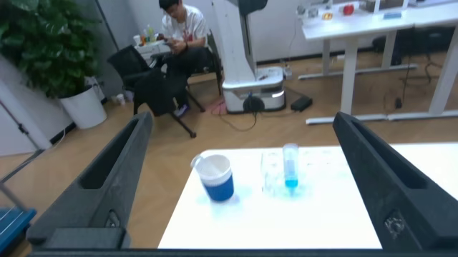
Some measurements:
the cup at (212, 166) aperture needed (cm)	7
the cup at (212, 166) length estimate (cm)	10
